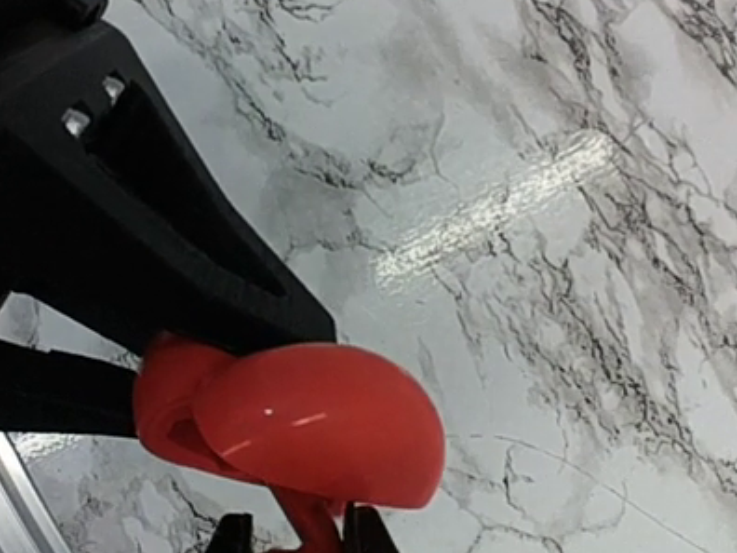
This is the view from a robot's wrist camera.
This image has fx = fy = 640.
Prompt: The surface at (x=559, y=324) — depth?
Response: 26.7 cm from the camera.

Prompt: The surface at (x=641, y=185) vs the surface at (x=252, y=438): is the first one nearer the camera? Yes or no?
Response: No

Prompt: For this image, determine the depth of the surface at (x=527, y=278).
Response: I'd say 26.6 cm.

